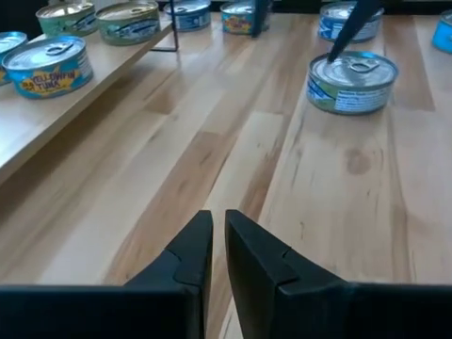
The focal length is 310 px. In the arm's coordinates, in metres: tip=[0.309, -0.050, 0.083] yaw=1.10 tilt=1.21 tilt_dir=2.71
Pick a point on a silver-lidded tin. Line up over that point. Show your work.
Silver-lidded tin: pixel (348, 88)
Spot straight below the gripper: (226, 333)
Error right in the picture ≈ 0.136 m
Error up in the picture ≈ 0.207 m
Picture right, in the arm's axes = (cos(yaw), sin(yaw)) = (cos(1.10), sin(1.10)) = (0.454, 0.891)
Picture up, in the arm's axes = (-sin(yaw), cos(yaw)) = (-0.891, 0.454)
Move = error right × picture right + error up × picture up = 0.136 × (0.454, 0.891) + 0.207 × (-0.891, 0.454) = (-0.123, 0.215) m
Target = tip + move = (0.309, -0.050) + (-0.123, 0.215) = (0.186, 0.165) m
Length of the move = √((-0.123)² + 0.215²) = 0.248 m
Lined up to begin with (within 0.02 m)? 0.248 ≥ 0.02, so no
